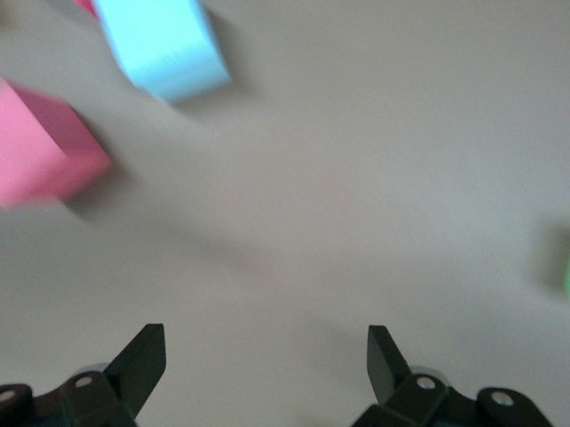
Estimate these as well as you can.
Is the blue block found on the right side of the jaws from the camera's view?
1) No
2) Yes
1)

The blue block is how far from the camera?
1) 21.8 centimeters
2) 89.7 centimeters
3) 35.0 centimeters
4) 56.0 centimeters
1)

